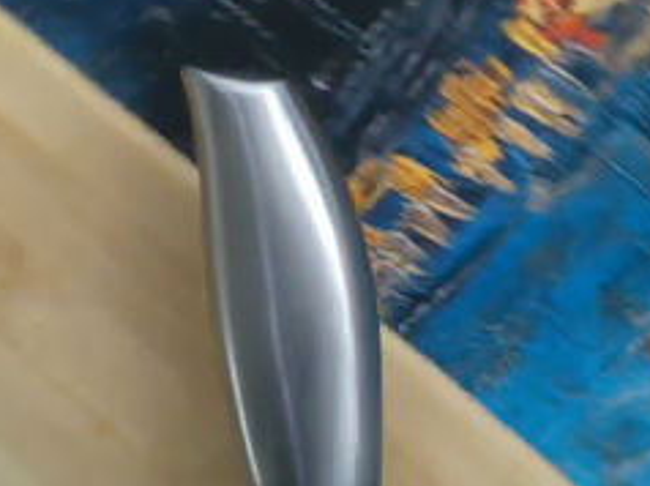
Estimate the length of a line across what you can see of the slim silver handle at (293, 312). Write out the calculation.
Physical size: about 2.2 cm
Endpoints: (217, 324), (374, 301)
Size in the image = sqrt((374 - 217)^2 + (324 - 301)^2) = 159 px
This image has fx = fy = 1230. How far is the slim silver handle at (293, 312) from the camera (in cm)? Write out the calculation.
Depth = focal length * physical size / size in the image = 1230 * 2.2 / 159 = 17.0 cm
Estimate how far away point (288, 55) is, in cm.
29.7
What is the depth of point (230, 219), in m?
0.169
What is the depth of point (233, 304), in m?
0.167
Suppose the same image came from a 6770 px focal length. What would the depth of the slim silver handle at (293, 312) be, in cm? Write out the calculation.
Depth = focal length * physical size / size in the image = 6770 * 2.2 / 159 = 93.7 cm
